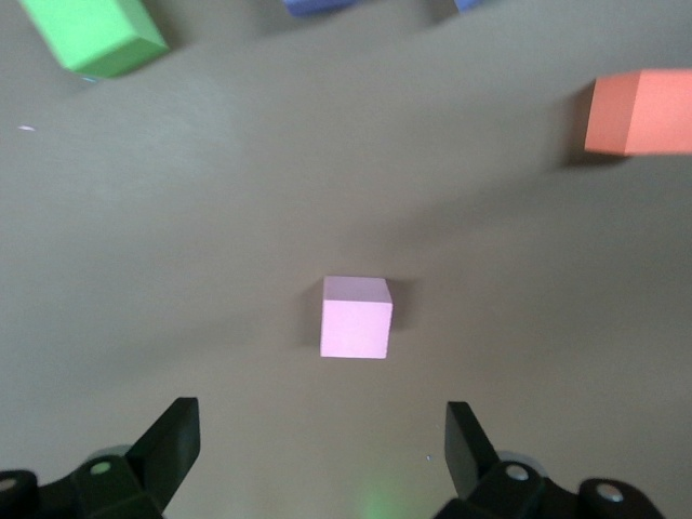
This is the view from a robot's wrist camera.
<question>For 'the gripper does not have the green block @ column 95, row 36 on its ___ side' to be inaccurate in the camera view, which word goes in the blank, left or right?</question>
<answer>left</answer>
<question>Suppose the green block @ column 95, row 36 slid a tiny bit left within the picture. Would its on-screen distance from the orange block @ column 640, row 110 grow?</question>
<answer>yes</answer>
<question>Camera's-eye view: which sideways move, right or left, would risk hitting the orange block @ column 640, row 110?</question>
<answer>right</answer>
